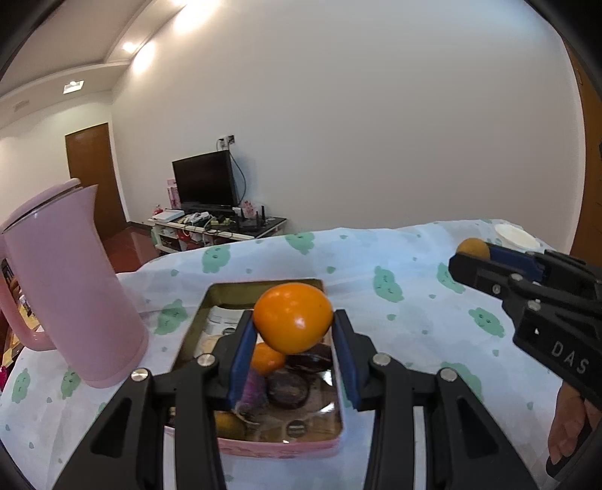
Prompt: How much jaw opening does the orange fruit at <293, 313> require?
A: 0.107 m
B: 0.037 m
C: 0.063 m
Response: B

Prompt: Tell me the distance from the viewpoint to the orange fruit at <293, 313>.
A: 0.101 m
B: 0.048 m
Response: A

